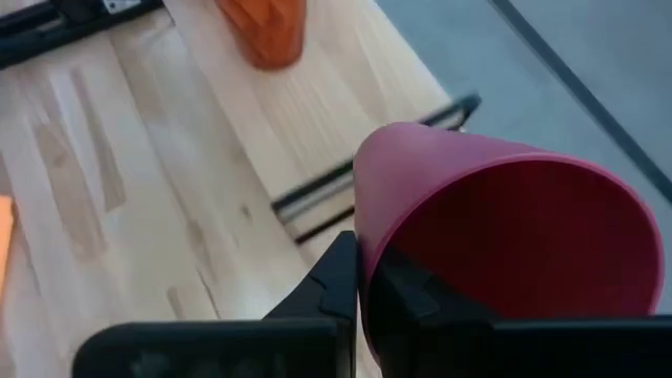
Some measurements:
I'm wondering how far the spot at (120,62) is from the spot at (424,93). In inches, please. 18.1
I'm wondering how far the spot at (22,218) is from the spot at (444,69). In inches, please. 59.0
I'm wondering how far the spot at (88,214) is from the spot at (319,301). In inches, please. 19.5
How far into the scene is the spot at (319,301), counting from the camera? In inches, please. 2.5
